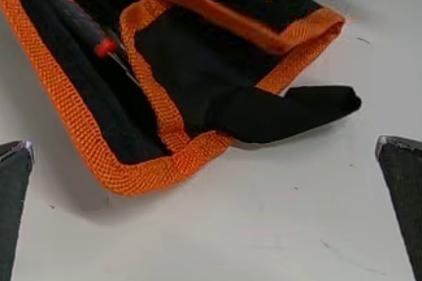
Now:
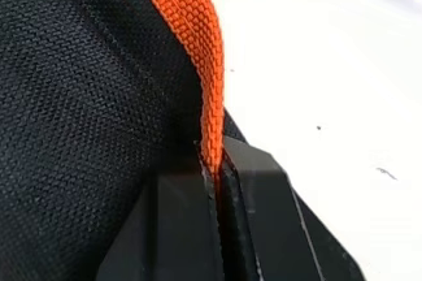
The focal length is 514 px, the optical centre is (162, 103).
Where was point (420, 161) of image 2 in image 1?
[377, 38]
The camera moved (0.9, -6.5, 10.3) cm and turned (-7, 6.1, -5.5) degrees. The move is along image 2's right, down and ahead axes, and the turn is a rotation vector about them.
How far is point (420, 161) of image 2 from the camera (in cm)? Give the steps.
In image 1: (377, 38)
Lens distortion: small
Corrected for the turn = (377, 38) rotated by (7, -6.1, 5.5) degrees = (327, -5)
Shift in y = -5 − 161 = -166 px
Pixels from centre = -5 − 103 = -108 px
Depth = (focal length × move down − pixels from centre × move ahead) ÷ shift = (514 × (-6.5) − (-108) × 10.3) ÷ (-166) = (-3341 − (-1112.4)) ÷ (-166) = -2228.6 ÷ (-166) = 13.4 cm
